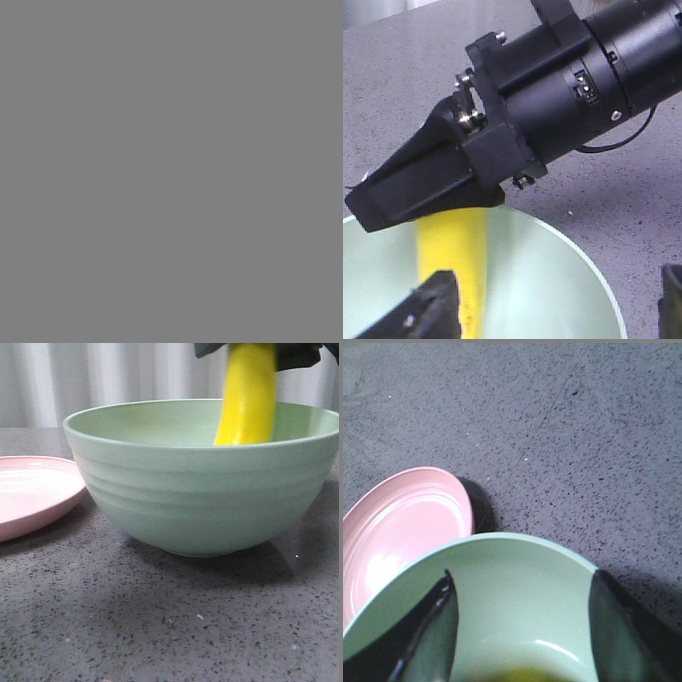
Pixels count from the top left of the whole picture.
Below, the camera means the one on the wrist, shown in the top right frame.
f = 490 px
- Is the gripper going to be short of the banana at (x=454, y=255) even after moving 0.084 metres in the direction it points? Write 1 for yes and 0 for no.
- 1
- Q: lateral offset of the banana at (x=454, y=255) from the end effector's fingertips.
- 5.9 centimetres left.
